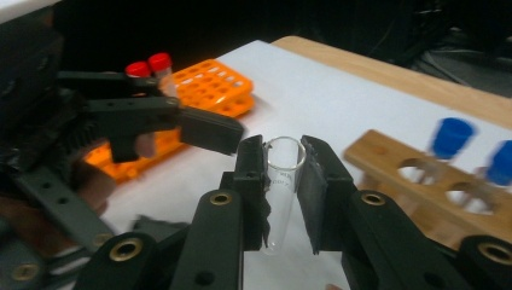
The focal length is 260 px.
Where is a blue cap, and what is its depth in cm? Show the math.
Position in the image: (455, 129)
Edge pixels: (444, 159), (460, 120)
Span in pixels = √((460 - 444)² + (159 - 120)²) = 42 px
Actual span ≈ 2.2 cm
Distance = focal length · actual span / span in pixels = 260 · 2.2 / 42 = 13.6 cm
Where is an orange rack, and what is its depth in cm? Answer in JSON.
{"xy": [214, 88], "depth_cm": 35.7}
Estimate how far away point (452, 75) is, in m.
1.449
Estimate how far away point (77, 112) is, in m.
0.135
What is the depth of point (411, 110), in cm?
33.9
